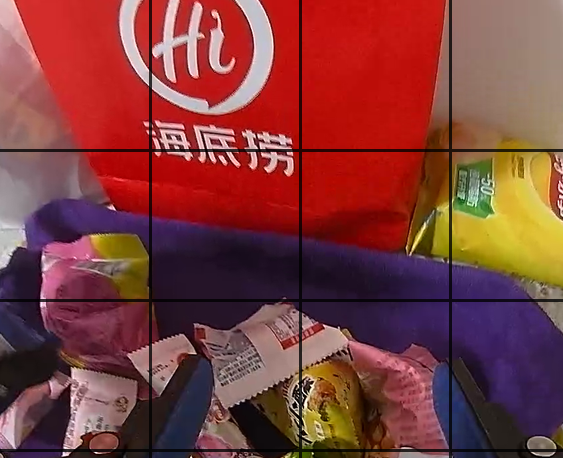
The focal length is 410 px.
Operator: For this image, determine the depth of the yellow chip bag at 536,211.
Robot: 9.1 in.
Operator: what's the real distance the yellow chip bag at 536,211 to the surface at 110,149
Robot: 11.1 in.
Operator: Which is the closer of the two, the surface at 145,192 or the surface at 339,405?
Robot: The surface at 339,405.
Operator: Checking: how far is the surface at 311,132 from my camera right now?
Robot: 7.8 in.
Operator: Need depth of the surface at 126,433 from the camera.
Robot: 3.0 in.
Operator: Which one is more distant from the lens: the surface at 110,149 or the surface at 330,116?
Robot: The surface at 110,149.
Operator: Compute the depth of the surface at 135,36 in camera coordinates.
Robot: 7.2 in.
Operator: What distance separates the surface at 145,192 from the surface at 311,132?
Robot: 5.5 in.
